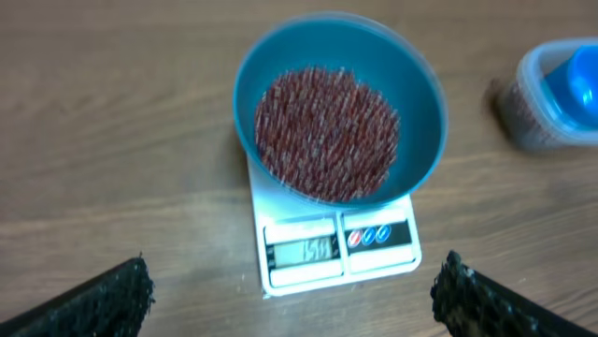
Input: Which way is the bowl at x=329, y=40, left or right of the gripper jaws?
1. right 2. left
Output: 1
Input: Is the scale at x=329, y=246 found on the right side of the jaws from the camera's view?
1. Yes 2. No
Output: 1
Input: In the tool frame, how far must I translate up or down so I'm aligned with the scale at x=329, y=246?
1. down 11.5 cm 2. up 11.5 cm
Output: 1
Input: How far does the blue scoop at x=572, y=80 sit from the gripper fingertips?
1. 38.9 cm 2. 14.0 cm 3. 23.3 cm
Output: 1
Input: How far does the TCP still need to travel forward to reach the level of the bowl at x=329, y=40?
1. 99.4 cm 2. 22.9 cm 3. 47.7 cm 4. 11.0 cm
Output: 2
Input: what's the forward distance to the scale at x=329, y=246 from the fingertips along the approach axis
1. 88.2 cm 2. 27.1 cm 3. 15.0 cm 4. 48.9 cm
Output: 3
